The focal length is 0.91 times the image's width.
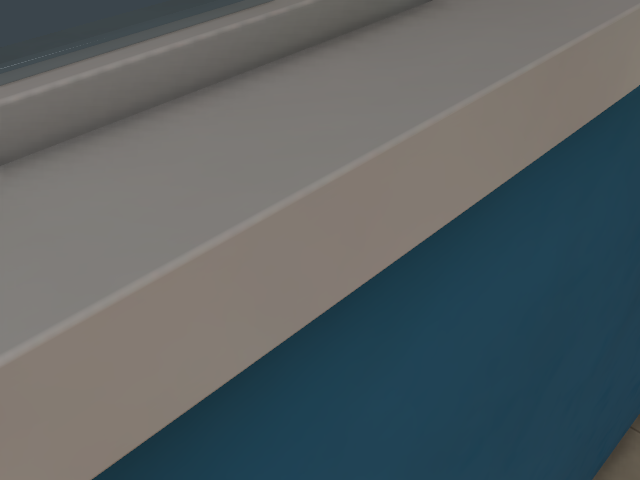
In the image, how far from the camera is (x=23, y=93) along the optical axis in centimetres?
18.9

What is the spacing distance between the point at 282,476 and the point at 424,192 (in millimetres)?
190

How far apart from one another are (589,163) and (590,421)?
0.594 meters

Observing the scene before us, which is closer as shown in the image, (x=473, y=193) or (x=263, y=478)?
(x=473, y=193)

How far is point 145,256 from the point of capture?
0.146 metres

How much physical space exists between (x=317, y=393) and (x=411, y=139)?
0.167 meters

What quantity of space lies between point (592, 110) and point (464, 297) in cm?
15.0

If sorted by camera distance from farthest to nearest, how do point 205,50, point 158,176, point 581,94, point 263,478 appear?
point 263,478, point 581,94, point 205,50, point 158,176

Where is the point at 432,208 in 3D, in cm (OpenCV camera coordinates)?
(4.2, -1.2, 21.8)

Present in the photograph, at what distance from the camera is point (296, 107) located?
8.36 inches

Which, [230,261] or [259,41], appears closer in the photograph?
[230,261]

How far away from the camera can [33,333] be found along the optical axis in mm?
126

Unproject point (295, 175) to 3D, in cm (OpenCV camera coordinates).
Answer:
(-0.7, -1.9, 17.3)

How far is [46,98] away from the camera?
7.64 inches

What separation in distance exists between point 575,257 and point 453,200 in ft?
1.150

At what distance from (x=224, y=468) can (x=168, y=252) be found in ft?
0.551

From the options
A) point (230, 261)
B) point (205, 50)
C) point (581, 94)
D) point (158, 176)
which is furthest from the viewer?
point (581, 94)

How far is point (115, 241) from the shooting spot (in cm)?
15.2

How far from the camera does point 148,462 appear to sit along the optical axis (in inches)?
9.40

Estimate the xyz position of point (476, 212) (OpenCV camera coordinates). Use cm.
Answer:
(9.5, -1.7, 35.6)

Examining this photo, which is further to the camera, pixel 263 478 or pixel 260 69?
pixel 263 478

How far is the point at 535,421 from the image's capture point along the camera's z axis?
26.00 inches

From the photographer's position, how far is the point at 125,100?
0.214 metres
